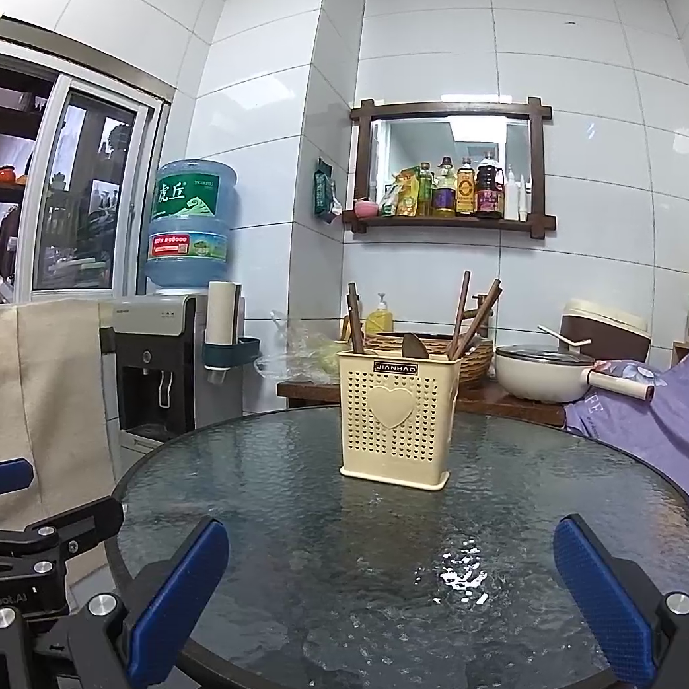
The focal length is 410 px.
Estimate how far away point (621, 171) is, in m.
1.160
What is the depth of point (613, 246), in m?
1.234
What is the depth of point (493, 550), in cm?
35.3
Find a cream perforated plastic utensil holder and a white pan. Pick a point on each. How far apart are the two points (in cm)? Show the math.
Cream perforated plastic utensil holder: at (398, 404), depth ~ 47.2 cm
White pan: at (527, 371), depth ~ 98.4 cm
Difference in the image plane ~ 34.6 cm
Depth difference = 98.4 - 47.2 = 51.2 cm
Distance = sqrt(difference in the image plane**2 + depth difference**2) = sqrt(34.6**2 + 51.2**2) = 61.8 cm
